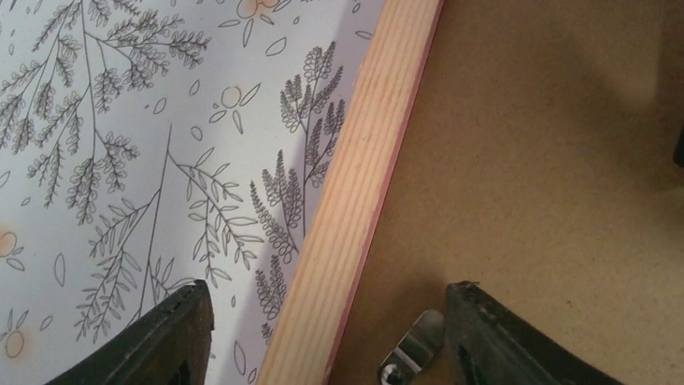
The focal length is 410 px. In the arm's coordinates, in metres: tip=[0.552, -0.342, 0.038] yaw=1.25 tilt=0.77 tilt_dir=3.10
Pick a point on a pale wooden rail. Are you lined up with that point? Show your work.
Pale wooden rail: pixel (298, 359)
Where the gripper would land if lowered straight down: (329, 305)
Offset right in the picture ≈ -0.009 m
Offset up in the picture ≈ -0.012 m
Picture right, in the arm's axes = (cos(yaw), sin(yaw)) = (cos(1.25), sin(1.25)) = (0.315, 0.949)
Picture up, in the arm's axes = (-sin(yaw), cos(yaw)) = (-0.949, 0.315)
Move = offset right × picture right + offset up × picture up = -0.009 × (0.315, 0.949) + (-0.012) × (-0.949, 0.315) = (0.009, -0.012) m
Target = tip + move = (0.552, -0.342) + (0.009, -0.012) = (0.561, -0.354) m
Length of the move = √(0.009² + (-0.012)²) = 0.015 m
Lined up (within 0.02 m)? 0.015 < 0.02, so yes
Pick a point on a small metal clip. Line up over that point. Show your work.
Small metal clip: pixel (420, 345)
Where the gripper would land if lowered straight down: (329, 305)
Offset right in the picture ≈ 0.020 m
Offset up in the picture ≈ -0.009 m
Picture right, in the arm's axes = (cos(yaw), sin(yaw)) = (cos(1.25), sin(1.25)) = (0.315, 0.949)
Picture up, in the arm's axes = (-sin(yaw), cos(yaw)) = (-0.949, 0.315)
Move = offset right × picture right + offset up × picture up = 0.020 × (0.315, 0.949) + (-0.009) × (-0.949, 0.315) = (0.015, 0.016) m
Target = tip + move = (0.552, -0.342) + (0.015, 0.016) = (0.567, -0.326) m
Length of the move = √(0.015² + 0.016²) = 0.022 m
Lined up already (within 0.02 m)? 0.022 ≥ 0.02, so no
